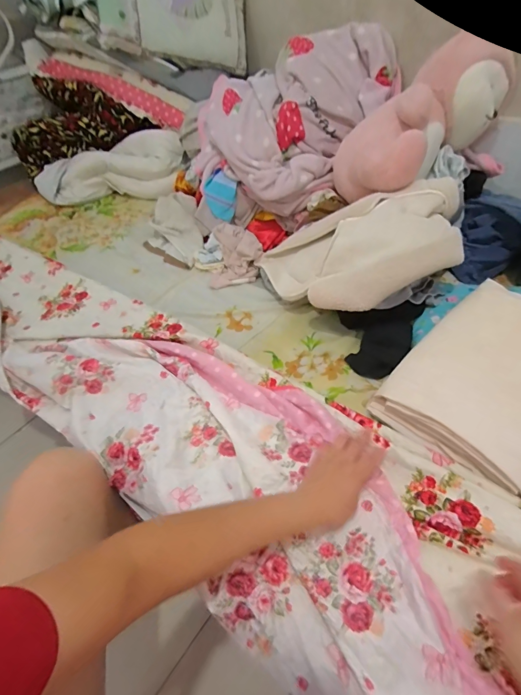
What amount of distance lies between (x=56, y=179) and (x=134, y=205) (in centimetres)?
28.7

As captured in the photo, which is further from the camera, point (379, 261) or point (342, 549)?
point (379, 261)

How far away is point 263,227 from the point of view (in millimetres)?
971

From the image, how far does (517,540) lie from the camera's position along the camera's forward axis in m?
0.438

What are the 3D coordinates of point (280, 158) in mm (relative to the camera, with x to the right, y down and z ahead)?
(53, -491, 891)

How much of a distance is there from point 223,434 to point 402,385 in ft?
1.041

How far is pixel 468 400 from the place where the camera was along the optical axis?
0.552 metres

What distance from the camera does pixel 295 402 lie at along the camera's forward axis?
614 millimetres

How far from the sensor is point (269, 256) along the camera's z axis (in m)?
0.887

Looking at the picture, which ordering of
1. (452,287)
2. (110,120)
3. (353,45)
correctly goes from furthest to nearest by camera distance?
(110,120) > (353,45) > (452,287)

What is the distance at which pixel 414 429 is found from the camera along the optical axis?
558 mm

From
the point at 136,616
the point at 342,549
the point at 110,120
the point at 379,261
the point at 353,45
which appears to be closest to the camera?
the point at 136,616

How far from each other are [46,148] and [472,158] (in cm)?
133.6

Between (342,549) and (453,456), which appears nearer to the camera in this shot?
(342,549)

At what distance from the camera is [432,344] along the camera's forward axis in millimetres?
618

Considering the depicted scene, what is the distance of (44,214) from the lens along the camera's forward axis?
3.758 ft

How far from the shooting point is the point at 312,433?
57.2cm

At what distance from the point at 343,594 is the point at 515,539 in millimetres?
231

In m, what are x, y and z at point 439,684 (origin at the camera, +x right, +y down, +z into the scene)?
(0.193, 0.365, 0.372)

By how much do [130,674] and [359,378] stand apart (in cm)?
78.3

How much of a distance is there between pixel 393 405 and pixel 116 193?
3.887 feet

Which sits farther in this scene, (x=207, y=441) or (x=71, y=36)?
(x=71, y=36)

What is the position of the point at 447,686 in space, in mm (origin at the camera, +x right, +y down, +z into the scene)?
(201, 364, 369)
